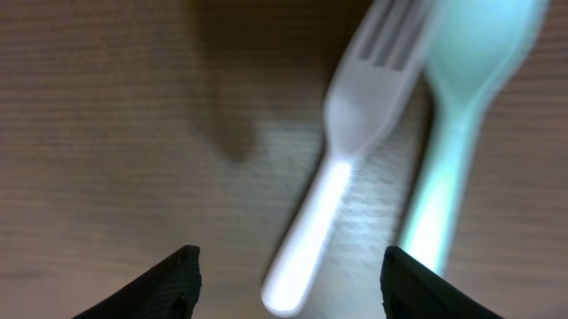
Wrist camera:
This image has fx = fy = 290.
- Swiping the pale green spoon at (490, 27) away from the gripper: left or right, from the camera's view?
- right
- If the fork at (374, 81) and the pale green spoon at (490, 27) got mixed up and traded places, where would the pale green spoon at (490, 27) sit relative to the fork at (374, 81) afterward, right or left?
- left
